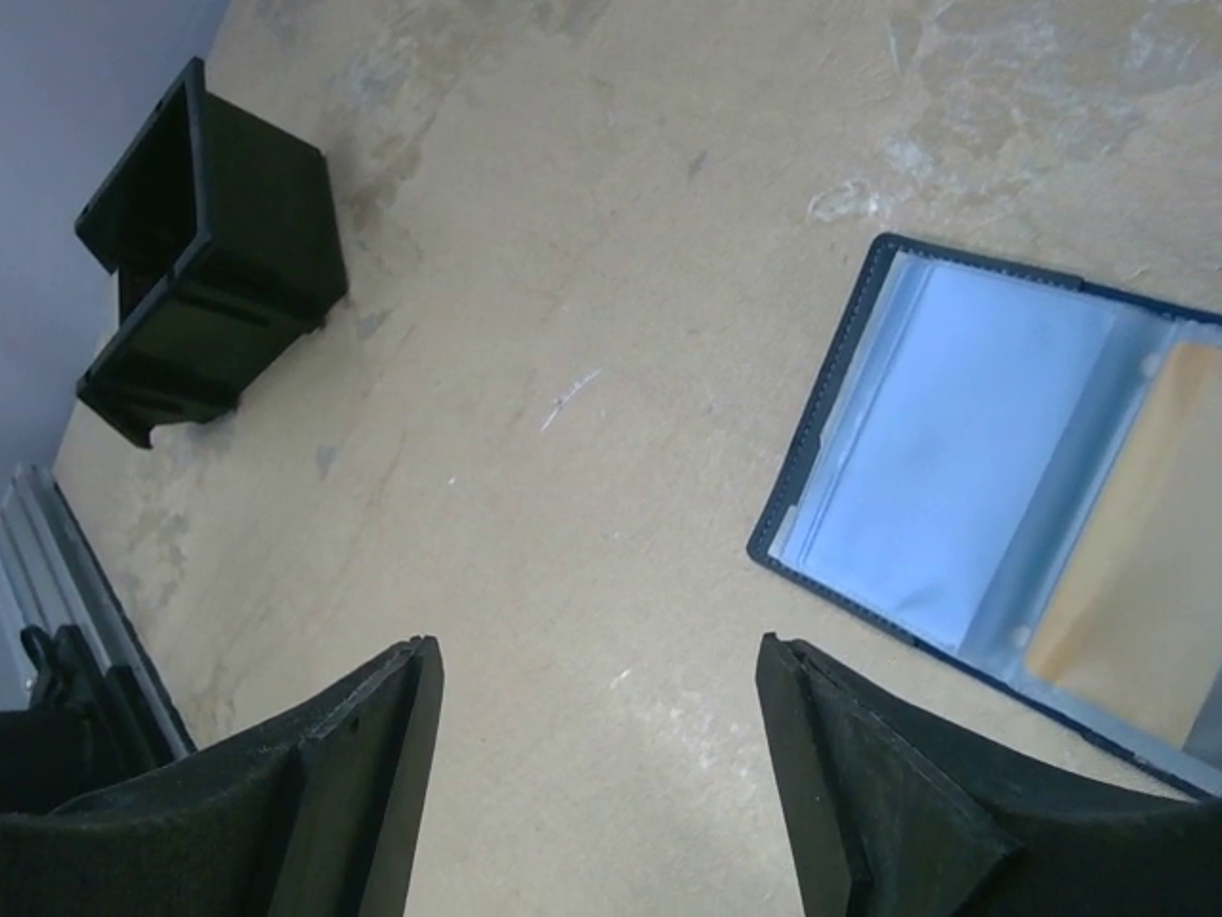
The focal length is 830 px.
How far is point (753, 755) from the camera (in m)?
0.250
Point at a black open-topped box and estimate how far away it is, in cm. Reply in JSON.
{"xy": [207, 224], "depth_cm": 36.5}
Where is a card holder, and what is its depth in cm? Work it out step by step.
Location: (1089, 495)
Opposite edges: (1058, 718), (1156, 303)
Span in pixels = sqrt((1156 - 1058)^2 + (718 - 303)^2) = 426 px
Physical span ≈ 10.4 cm
Depth = focal length * physical span / span in pixels = 830 * 10.4 / 426 = 20.3 cm
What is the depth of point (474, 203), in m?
0.376
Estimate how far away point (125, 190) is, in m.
0.450
